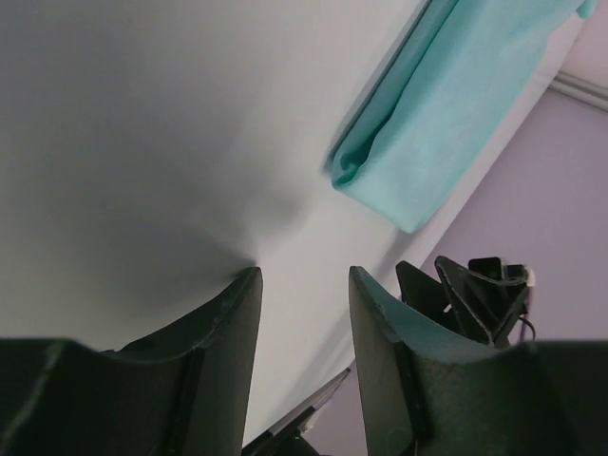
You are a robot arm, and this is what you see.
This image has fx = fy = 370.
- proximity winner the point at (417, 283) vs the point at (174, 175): The point at (174, 175)
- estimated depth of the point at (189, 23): 7 cm
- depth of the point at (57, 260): 7 cm
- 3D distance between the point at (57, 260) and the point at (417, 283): 32 cm
